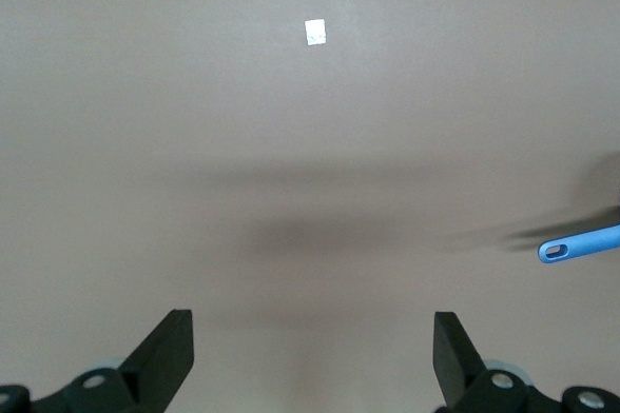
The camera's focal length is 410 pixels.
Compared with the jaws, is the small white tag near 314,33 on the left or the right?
left
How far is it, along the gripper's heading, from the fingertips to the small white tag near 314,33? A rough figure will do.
38 cm
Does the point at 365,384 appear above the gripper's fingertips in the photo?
no
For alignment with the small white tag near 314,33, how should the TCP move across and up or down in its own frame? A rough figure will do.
left 2 cm, then up 20 cm
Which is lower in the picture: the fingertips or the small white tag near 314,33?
the fingertips
